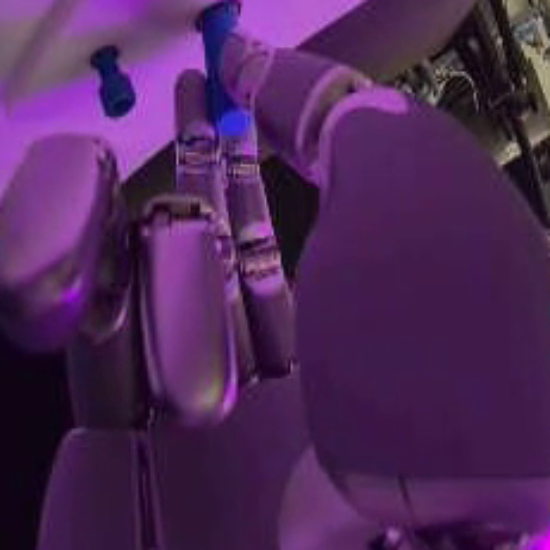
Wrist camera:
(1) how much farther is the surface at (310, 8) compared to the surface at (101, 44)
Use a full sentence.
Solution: Behind the surface at (101, 44), at a greater camera distance, sits the surface at (310, 8), by 0.063 m.
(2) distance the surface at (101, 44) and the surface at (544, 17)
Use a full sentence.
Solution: Going straight from the surface at (101, 44) to the surface at (544, 17) covers 1.587 m.
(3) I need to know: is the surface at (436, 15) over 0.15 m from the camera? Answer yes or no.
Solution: Yes
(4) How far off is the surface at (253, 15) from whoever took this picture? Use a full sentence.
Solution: Looking through the camera, the surface at (253, 15) is about 0.136 m away.
